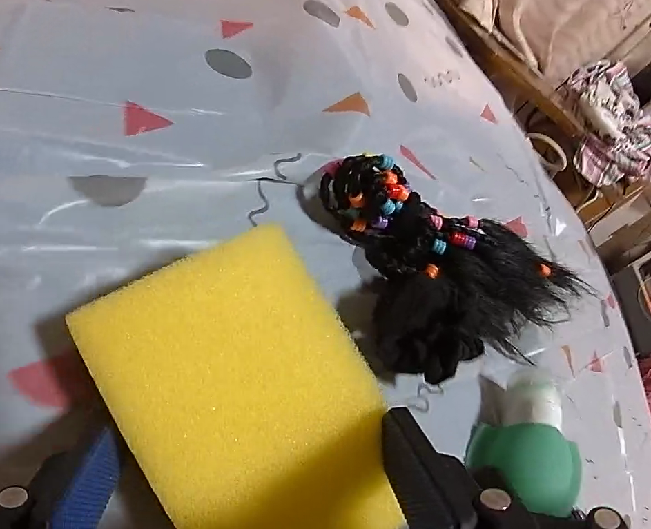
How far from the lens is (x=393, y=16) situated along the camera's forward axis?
0.375 m

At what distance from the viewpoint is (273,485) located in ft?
0.327

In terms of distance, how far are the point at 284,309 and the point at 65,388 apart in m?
0.072

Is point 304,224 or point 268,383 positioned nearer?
point 268,383

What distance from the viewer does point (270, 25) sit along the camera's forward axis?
271mm

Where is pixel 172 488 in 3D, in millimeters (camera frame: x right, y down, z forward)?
(-37, 57, 92)

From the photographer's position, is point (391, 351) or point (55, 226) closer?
point (55, 226)

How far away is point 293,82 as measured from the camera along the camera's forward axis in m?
0.243

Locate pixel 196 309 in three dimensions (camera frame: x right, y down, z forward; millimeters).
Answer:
(-36, 12, 113)

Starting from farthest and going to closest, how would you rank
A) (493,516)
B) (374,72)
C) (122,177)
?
(374,72)
(122,177)
(493,516)

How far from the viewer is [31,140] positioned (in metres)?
0.137

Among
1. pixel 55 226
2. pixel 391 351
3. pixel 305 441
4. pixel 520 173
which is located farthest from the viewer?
pixel 520 173

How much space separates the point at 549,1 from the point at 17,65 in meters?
1.268

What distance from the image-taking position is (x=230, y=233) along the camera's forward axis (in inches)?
6.82

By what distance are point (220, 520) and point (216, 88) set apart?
0.689 ft

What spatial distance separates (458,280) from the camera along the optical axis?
21.8 cm

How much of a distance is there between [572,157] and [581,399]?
1.425 metres

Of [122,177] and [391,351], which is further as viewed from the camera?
[391,351]

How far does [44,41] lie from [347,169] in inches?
6.90

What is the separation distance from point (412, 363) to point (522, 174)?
33.7 cm

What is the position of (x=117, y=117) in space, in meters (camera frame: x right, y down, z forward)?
(-0.092, -0.070, 0.169)

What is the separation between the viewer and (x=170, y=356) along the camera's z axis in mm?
105

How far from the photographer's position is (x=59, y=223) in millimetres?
130
